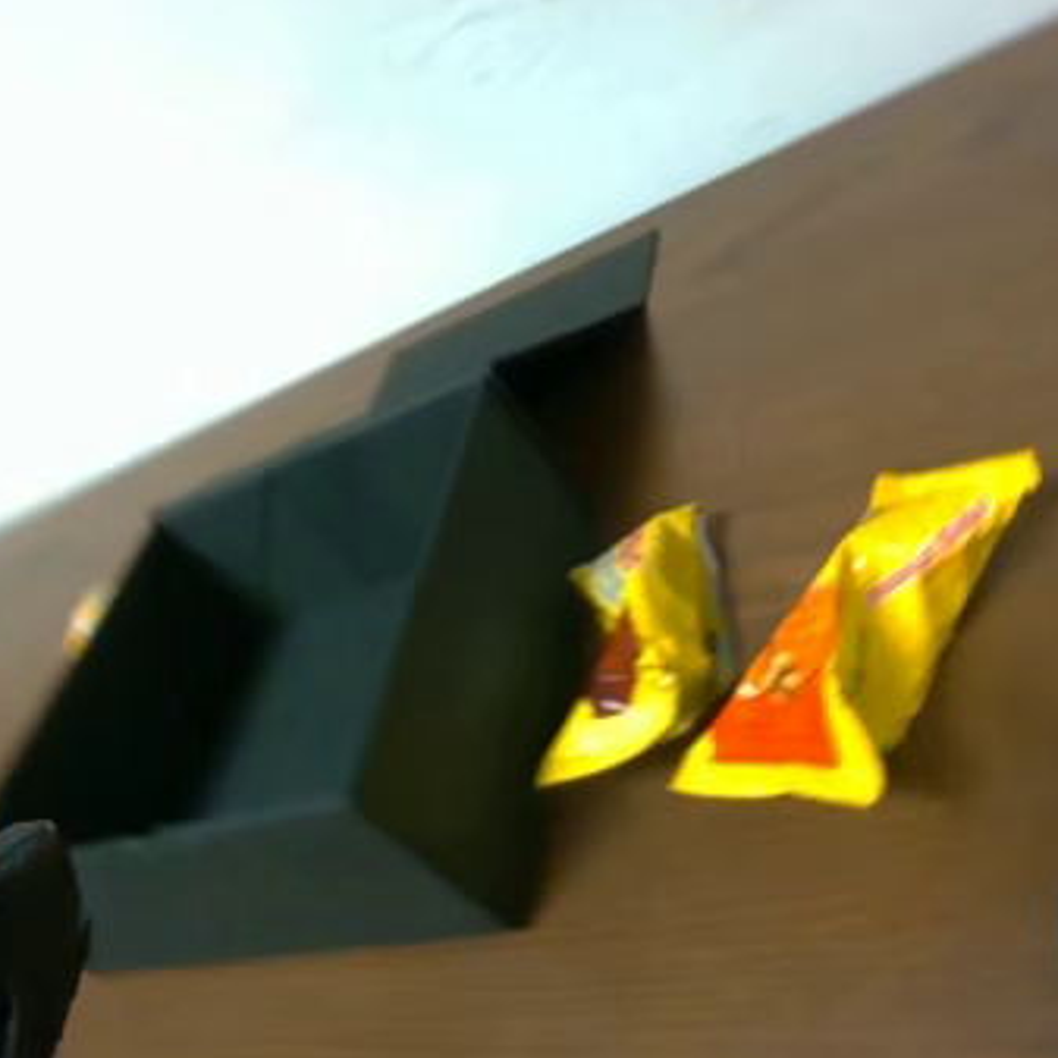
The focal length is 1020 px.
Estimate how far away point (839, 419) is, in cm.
38.4
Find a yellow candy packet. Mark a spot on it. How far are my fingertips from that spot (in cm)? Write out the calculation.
Where the fingertips would meet: pixel (553, 899), depth: about 9.5 cm
Yellow candy packet: pixel (820, 714), depth: about 25.0 cm
Ahead = object depth - fingertip depth = 25.0 - 9.5 = 15.5 cm
Right of the fingertips: about 6.5 cm
Down from the fingertips: about 1.1 cm
Total distance = sqrt(ahead^2 + right^2 + down^2) = sqrt(15.5^2 + 6.5^2 + 1.1^2) = 16.8 cm
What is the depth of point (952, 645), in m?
0.287
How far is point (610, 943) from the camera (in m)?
0.281
